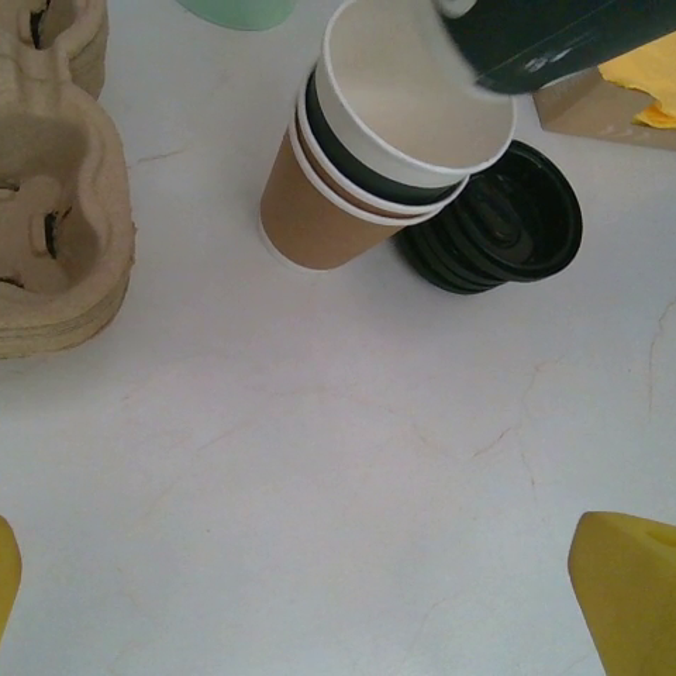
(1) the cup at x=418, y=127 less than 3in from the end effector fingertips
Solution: no
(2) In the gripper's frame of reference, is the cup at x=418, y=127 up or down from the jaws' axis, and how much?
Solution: 2.0in up
